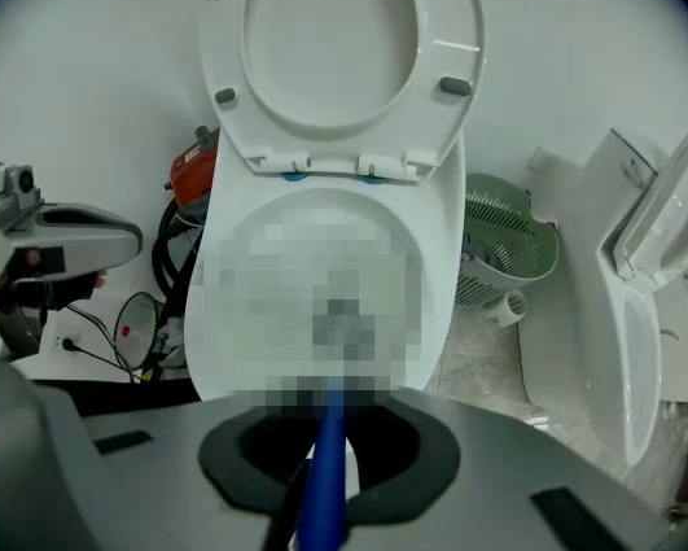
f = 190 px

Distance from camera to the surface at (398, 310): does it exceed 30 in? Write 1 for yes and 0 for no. 0
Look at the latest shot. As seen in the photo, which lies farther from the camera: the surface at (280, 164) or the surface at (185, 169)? surface at (185, 169)
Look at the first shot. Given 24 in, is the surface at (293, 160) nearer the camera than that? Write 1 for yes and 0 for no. 1
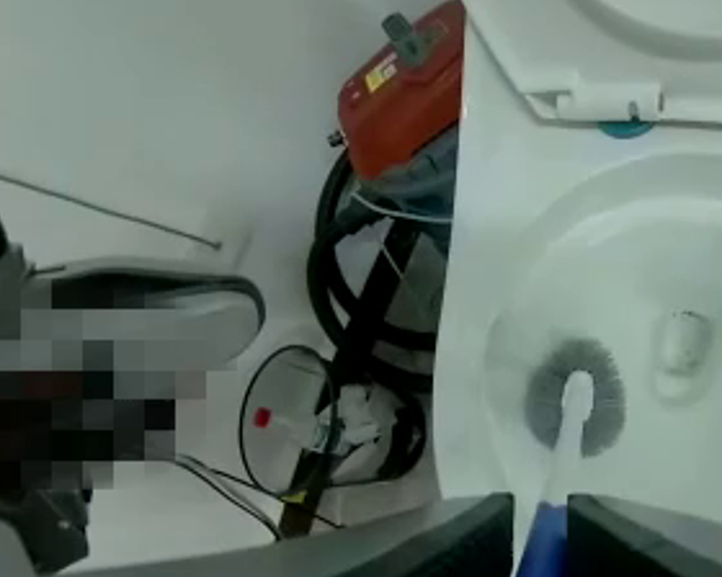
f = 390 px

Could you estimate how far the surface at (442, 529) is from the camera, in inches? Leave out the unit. 3.3
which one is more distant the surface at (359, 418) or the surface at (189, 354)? surface at (359, 418)
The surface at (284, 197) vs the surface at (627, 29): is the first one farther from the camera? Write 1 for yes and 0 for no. 1
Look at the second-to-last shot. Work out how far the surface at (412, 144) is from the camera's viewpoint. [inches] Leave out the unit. 9.8
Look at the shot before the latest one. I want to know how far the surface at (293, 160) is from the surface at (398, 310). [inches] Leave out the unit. 11.8
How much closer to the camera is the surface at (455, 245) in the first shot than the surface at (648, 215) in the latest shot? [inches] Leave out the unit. 1.7
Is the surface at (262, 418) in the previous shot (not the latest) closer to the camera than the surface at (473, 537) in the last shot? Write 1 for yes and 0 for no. 1
